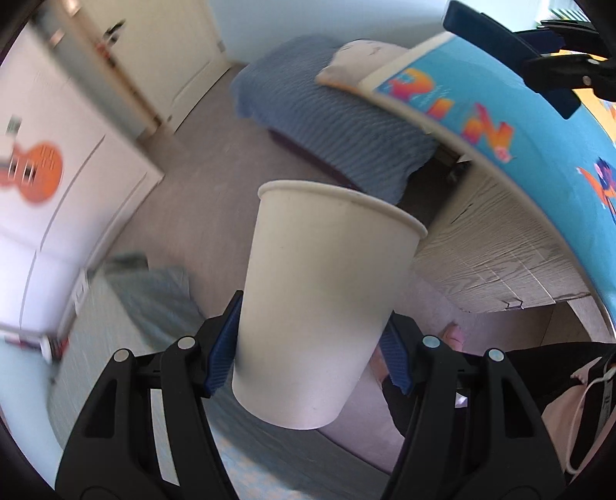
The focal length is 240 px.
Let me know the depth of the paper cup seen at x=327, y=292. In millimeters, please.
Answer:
71 millimeters
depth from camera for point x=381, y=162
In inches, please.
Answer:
24.7 inches
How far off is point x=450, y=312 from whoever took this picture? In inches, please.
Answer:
32.2 inches
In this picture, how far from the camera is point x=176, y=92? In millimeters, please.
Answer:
1224 millimeters
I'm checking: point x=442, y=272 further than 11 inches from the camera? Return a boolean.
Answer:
true
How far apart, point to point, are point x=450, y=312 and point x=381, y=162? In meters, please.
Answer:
0.661 meters
